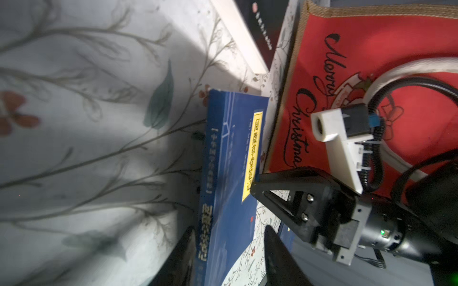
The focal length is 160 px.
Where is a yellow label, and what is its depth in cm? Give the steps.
Pixel: (255, 137)
Opposite edges: (246, 197), (259, 111)
Size in pixels = sqrt((259 - 246)**2 + (197 - 111)**2) = 87 px
Actual size ~ 8.3 cm
Distance from the camera = focal length * actual size / size in pixels = 160 * 8.3 / 87 = 15.3 cm
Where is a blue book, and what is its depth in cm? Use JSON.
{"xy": [236, 115], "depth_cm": 11.1}
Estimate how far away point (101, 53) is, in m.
0.062
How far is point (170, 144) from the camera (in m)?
0.097
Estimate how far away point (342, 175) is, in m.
0.169
